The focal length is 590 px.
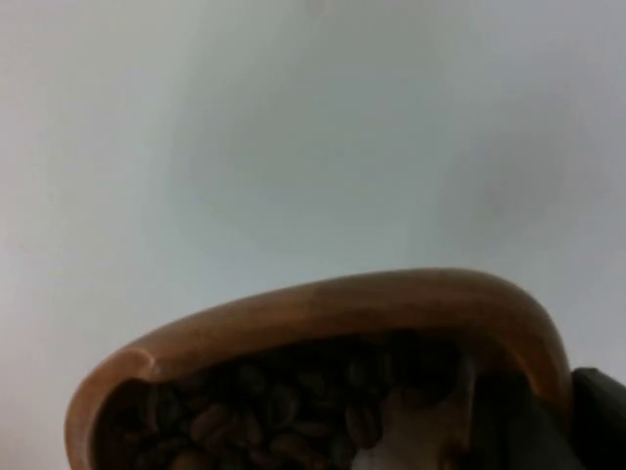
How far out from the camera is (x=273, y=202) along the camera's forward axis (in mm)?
242

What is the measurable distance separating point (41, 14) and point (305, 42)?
10.3 cm

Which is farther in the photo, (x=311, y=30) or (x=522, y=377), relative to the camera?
(x=311, y=30)

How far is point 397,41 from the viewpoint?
236mm

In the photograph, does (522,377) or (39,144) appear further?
(39,144)

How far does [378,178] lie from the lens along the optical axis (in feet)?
0.793

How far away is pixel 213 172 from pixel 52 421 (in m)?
0.124

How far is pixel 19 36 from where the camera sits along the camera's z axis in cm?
23.3

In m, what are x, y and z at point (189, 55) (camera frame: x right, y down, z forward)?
(-0.048, -0.077, 0.235)

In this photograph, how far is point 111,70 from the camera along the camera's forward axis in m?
0.235

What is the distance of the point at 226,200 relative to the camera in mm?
242

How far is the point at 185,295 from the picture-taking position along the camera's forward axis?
24.6cm

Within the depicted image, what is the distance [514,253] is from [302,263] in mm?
87

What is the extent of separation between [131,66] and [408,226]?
0.127m

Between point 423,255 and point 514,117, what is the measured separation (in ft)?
0.215

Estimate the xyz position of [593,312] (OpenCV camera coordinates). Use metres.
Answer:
(0.117, 0.025, 0.249)

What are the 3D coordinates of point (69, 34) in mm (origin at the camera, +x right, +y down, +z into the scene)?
(-94, -84, 234)

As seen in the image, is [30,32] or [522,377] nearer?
[522,377]

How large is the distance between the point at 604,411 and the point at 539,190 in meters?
0.156

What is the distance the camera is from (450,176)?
0.242 metres

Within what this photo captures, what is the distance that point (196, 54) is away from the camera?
235 mm
